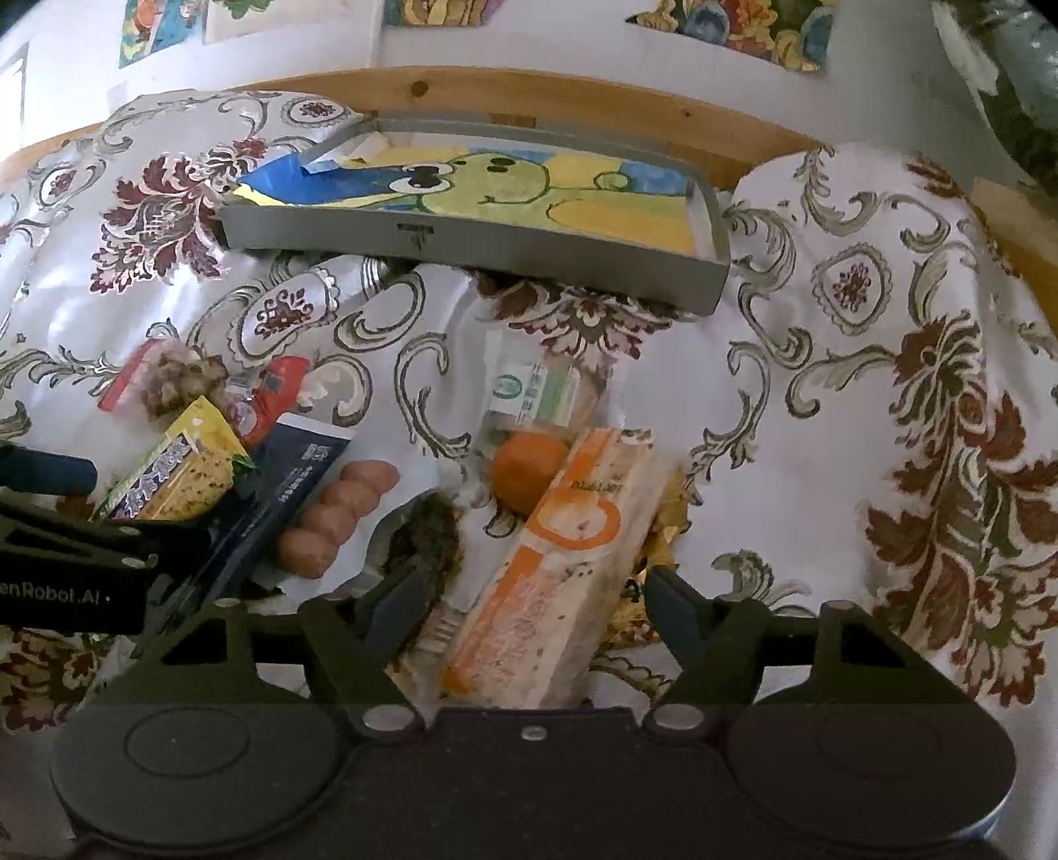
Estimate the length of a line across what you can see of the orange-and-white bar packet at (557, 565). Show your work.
Physical span ≈ 3.7 cm
Endpoints: (514, 547), (620, 592)
Apparent span = √((620 − 514)² + (592 − 547)²) = 115 px
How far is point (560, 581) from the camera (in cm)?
14.5
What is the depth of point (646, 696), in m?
0.142
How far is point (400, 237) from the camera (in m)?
0.271
